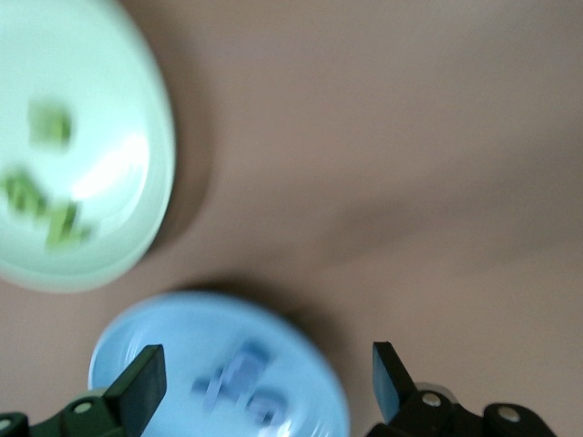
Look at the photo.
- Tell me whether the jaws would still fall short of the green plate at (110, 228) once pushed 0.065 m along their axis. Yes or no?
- yes
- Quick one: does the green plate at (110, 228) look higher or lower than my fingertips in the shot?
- In the shot, the green plate at (110, 228) appears higher than the fingertips.
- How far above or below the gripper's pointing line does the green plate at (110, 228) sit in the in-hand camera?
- 0.045 m up in the tool frame.
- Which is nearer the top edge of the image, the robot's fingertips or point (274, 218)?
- Point (274, 218) is nearer the top of the image than the robot's fingertips.
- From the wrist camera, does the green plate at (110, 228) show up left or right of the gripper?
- The green plate at (110, 228)? left.
